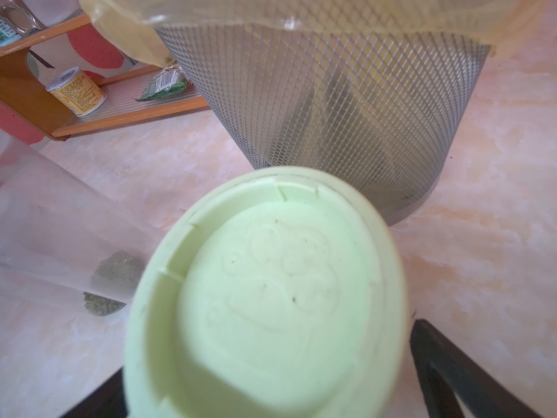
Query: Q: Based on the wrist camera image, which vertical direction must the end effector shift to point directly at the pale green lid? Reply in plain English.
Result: Go up to aim at the pale green lid.
